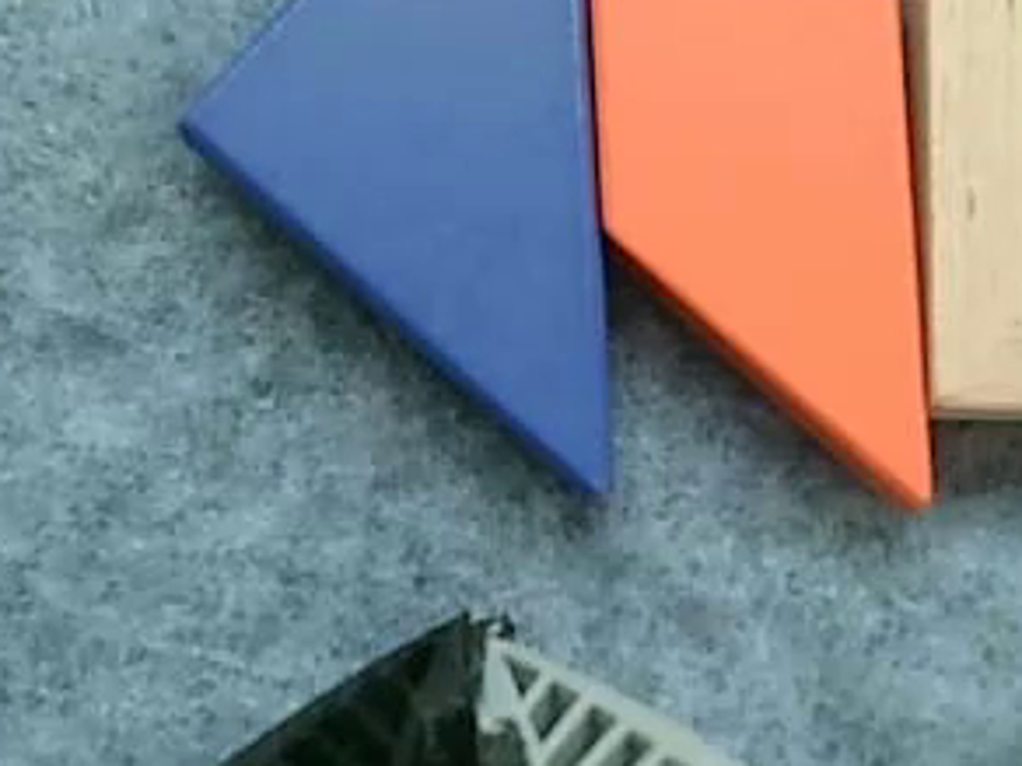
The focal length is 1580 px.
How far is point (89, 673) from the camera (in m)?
0.134
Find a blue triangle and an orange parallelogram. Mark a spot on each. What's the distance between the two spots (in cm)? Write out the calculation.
Blue triangle: at (407, 113), depth ≈ 12.7 cm
Orange parallelogram: at (757, 194), depth ≈ 12.7 cm
Offset in the image plane ≈ 2.9 cm
Depth offset = 12.7 - 12.7 = 0.0 cm
Straight-line distance = √(offset in the image plane² + depth offset²) = √(2.9² + 0.0²) = 2.9 cm
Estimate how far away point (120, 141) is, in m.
0.137
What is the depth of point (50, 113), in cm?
13.8
